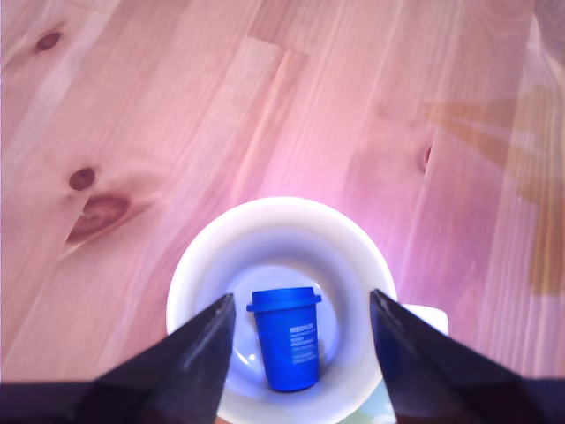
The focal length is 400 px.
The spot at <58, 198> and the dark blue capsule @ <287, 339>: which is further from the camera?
The spot at <58, 198>

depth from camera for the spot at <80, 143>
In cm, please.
Approx. 24.6 cm

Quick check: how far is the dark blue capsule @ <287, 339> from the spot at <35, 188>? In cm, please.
Approx. 17.4 cm

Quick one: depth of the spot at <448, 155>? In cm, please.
Approx. 25.2 cm

